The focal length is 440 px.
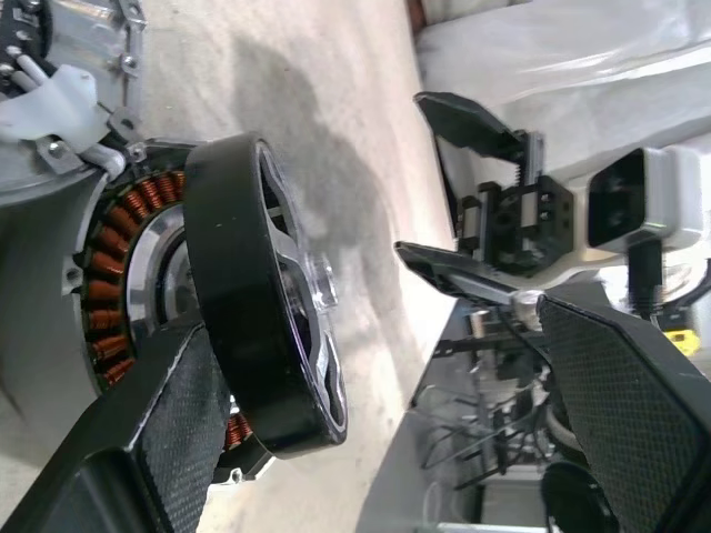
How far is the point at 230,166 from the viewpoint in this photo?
0.086m

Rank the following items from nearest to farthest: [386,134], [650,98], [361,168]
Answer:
1. [361,168]
2. [386,134]
3. [650,98]

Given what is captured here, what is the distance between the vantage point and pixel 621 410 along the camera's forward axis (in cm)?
7.0

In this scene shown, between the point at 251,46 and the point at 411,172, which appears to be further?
the point at 411,172

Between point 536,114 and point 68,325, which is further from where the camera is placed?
point 536,114

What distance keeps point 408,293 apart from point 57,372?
1.005 ft

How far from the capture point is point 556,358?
0.094 m

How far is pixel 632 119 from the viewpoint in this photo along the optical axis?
0.567 m

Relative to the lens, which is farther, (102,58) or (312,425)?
(102,58)

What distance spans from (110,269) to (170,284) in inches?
0.64

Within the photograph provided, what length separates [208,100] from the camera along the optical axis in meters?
0.175

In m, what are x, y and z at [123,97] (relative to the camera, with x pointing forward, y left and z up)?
(0.106, 0.057, 0.042)

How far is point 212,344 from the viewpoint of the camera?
0.074 metres

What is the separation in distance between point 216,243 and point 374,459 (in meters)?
0.230

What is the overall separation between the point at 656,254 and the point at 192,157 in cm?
20.9

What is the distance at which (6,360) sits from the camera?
0.306 ft

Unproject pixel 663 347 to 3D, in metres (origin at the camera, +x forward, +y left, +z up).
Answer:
(0.068, -0.049, -0.013)

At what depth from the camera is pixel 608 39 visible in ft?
1.858

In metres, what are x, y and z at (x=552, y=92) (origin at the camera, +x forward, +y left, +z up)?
(0.609, -0.278, 0.247)

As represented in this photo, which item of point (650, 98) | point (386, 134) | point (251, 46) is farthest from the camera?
point (650, 98)

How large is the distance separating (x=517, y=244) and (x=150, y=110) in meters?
0.182

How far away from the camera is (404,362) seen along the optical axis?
0.345m

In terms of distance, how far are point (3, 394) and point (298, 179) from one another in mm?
165
